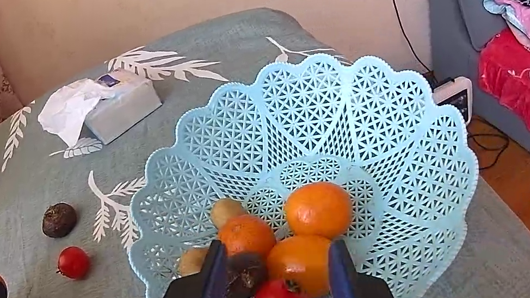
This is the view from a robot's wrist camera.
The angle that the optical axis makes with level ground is 40 degrees.
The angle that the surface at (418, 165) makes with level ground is 49 degrees.
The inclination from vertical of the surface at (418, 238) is 41 degrees.
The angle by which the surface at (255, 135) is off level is 45 degrees.
